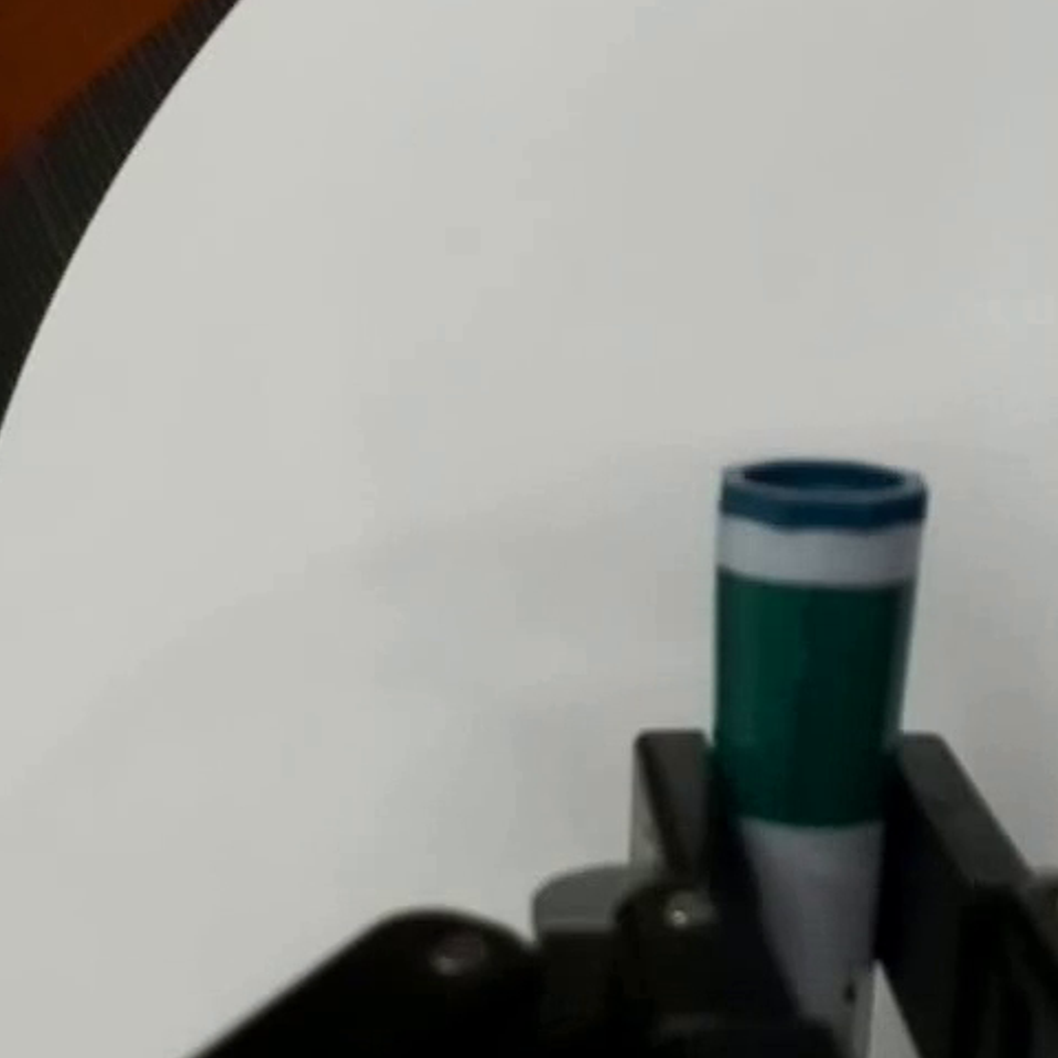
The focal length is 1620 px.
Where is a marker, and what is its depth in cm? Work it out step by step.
Pixel: (818, 519)
Edges: (715, 743), (886, 762)
Apparent size = √((886 - 715)² + (762 - 743)²) = 172 px
Actual size ≈ 1.6 cm
Depth = focal length · actual size / apparent size = 1620 · 1.6 / 172 = 15.1 cm
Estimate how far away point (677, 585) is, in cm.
38.6
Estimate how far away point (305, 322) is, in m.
0.43
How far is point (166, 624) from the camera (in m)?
0.45
